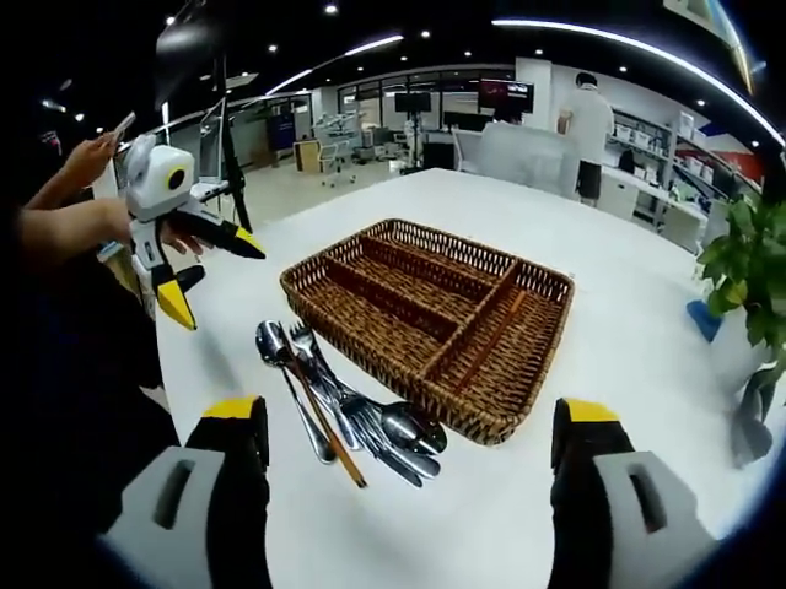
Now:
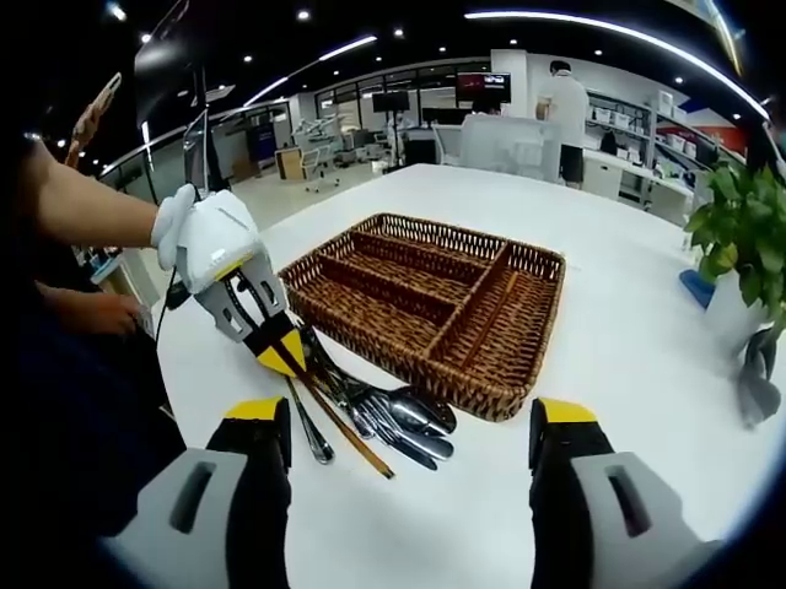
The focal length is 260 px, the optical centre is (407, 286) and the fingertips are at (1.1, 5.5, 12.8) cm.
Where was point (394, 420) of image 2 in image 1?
[385, 433]
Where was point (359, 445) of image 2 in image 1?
[342, 454]
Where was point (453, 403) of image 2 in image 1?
[446, 422]
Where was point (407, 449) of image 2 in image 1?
[394, 463]
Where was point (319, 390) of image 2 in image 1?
[313, 395]
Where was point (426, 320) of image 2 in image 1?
[428, 335]
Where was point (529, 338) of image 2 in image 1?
[530, 362]
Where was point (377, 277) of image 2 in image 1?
[382, 287]
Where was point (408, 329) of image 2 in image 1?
[408, 342]
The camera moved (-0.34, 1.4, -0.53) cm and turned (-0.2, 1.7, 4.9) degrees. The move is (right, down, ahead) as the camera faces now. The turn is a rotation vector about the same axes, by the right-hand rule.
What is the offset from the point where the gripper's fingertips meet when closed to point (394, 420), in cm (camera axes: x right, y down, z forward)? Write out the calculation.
Match in image 1: (385, 433)
Lens distortion: too large to triangulate
Estimated depth ~ 22.0 cm
Right of the camera ~ -1.2 cm
Down from the camera ~ 12.6 cm
From the fingertips = (right, down, depth) - fingertips = (-1.2, 12.6, 22.0) - (1.1, 5.5, 12.8) = (-2.3, 7.1, 9.2) cm
Is that point where the fingertips would close? no
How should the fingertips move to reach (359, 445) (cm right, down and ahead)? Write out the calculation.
Match in image 1: (342, 454)
Lens distortion: too large to triangulate
Estimated depth ~ 20.3 cm
Right of the camera ~ -4.4 cm
Down from the camera ~ 14.6 cm
From the fingertips = (right, down, depth) - fingertips = (-4.4, 14.6, 20.3) - (1.1, 5.5, 12.8) = (-5.5, 9.1, 7.5) cm
Is that point where the fingertips would close? no
